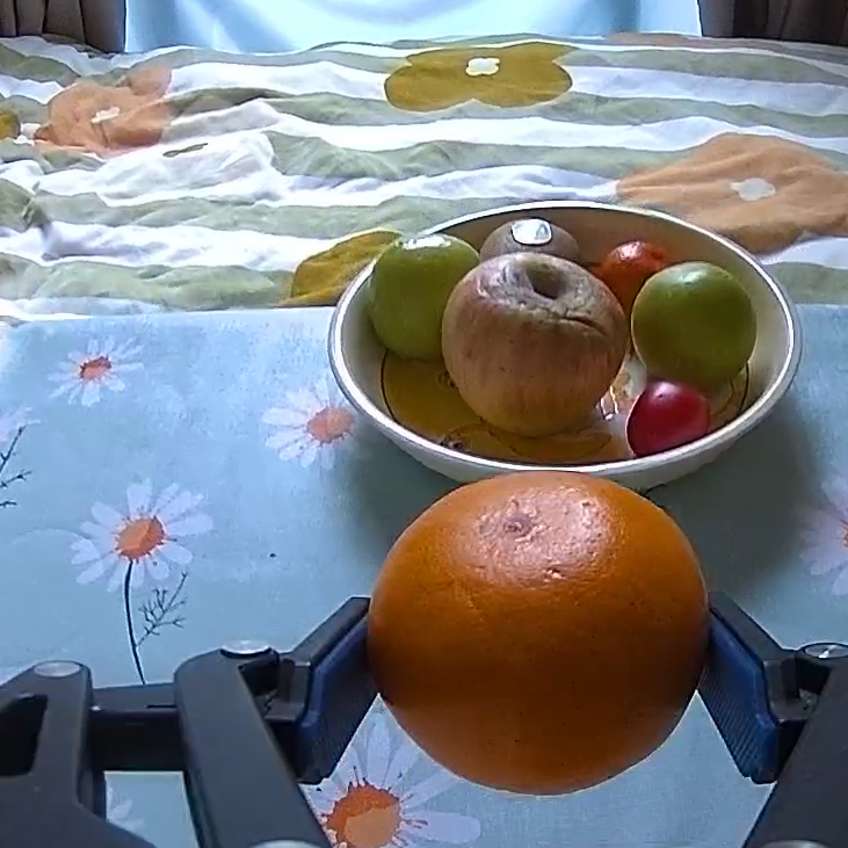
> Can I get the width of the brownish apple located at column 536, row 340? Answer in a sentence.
To grasp the brownish apple located at column 536, row 340, the gripper must open about 0.069 m.
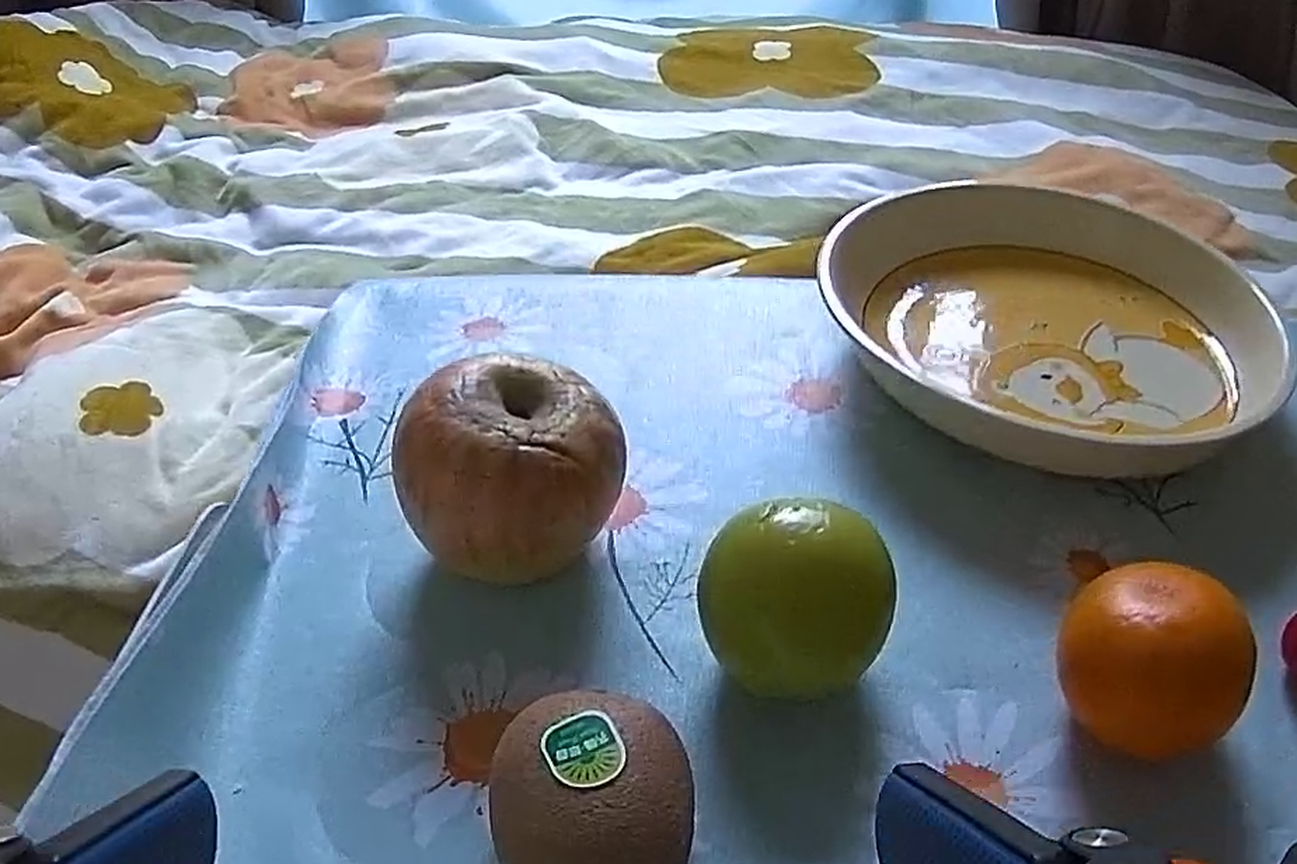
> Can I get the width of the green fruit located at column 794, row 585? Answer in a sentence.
To grasp the green fruit located at column 794, row 585, the gripper must open about 0.053 m.
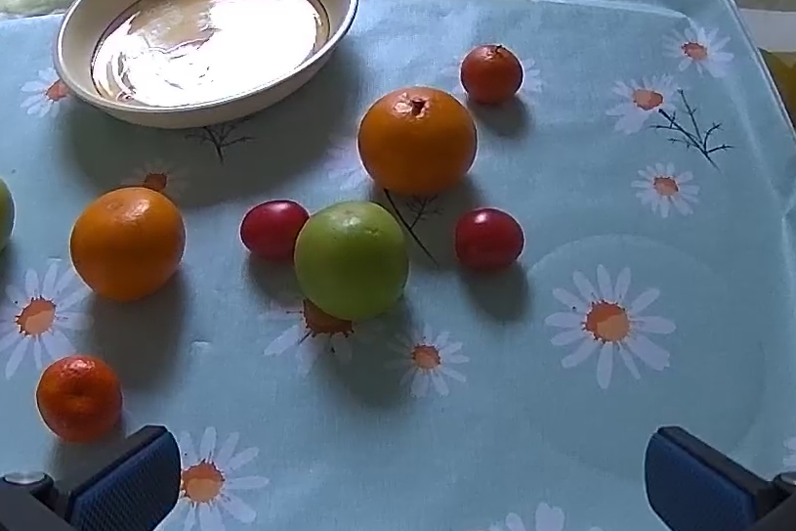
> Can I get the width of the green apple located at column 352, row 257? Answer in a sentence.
To grasp the green apple located at column 352, row 257, the gripper must open about 0.052 m.
